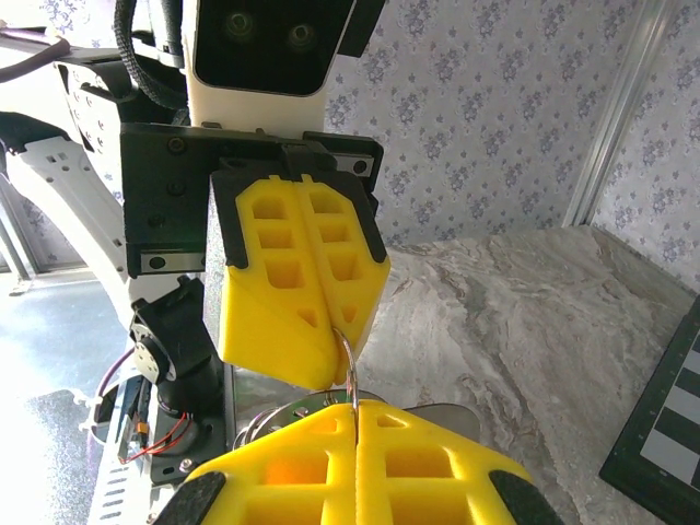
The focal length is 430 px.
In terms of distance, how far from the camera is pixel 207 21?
0.118 m

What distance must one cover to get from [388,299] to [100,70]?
0.476 metres

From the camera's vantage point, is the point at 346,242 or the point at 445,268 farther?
the point at 445,268

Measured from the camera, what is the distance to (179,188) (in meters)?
0.148

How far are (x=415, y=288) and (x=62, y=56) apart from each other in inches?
20.34

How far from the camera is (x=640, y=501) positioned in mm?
399

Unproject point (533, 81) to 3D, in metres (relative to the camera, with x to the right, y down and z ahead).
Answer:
(0.307, -0.307, 0.717)

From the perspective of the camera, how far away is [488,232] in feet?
2.886

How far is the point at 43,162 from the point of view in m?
0.361

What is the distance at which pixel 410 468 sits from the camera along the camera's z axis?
7.3 cm

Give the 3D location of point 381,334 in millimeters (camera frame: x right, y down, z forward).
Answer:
(40, 96, 580)

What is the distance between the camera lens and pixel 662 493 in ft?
1.257

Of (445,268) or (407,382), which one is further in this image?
(445,268)

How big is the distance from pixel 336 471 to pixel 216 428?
0.427 meters

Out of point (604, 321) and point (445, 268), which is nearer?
point (604, 321)

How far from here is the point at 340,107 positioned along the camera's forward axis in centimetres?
65.5

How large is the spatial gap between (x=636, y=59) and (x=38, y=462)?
1.013 metres

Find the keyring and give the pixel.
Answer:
[351,368]
